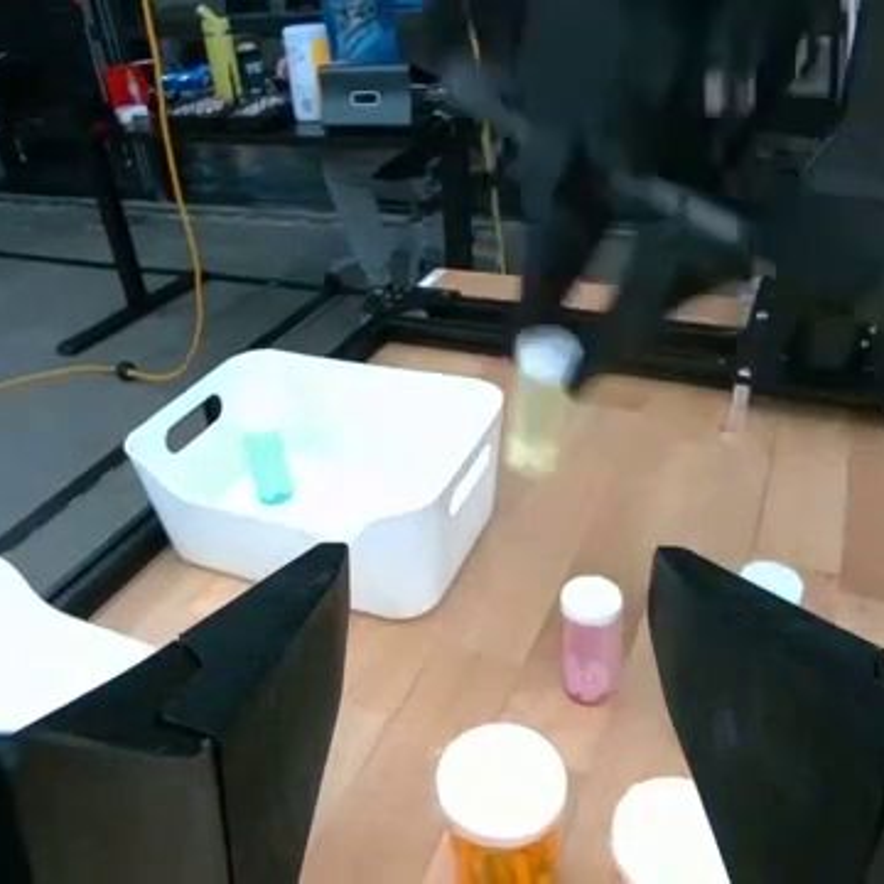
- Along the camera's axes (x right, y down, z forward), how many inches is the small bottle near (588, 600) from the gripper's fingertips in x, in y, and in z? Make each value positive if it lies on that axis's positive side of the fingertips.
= (2.4, 1.9, 9.8)
